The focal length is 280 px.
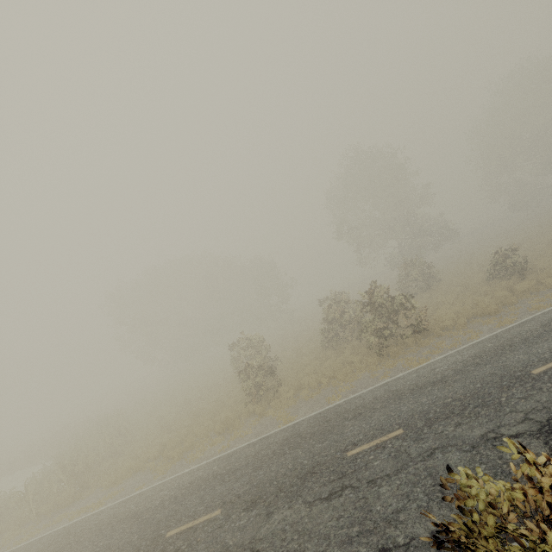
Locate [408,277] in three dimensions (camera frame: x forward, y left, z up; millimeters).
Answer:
(24203, -11610, -113)

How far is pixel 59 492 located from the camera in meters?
14.9

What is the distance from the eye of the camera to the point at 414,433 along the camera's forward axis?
7.71 meters

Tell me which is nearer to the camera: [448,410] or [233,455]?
[448,410]

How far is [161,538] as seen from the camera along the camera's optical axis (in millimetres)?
8102

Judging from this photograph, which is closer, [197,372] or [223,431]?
[223,431]

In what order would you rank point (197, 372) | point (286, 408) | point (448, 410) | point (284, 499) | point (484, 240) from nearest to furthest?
point (284, 499), point (448, 410), point (286, 408), point (197, 372), point (484, 240)

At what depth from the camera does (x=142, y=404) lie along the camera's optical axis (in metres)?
32.2

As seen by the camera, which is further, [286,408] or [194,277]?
[194,277]

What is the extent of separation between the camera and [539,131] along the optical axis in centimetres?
3462

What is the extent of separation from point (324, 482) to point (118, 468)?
45.0 feet

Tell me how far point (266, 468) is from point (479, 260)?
27.7m

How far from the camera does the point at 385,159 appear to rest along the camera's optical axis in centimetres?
3356

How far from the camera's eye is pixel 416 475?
6.39 meters

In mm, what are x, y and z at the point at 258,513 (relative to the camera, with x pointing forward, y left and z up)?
(7391, 473, -6363)

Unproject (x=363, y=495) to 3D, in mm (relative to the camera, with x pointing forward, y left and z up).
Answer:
(6500, -2062, -5170)

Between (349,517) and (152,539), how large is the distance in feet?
20.6

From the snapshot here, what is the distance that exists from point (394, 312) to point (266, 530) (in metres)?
11.7

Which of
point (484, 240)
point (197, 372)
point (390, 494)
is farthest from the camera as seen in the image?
point (484, 240)

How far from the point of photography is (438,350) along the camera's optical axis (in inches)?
496
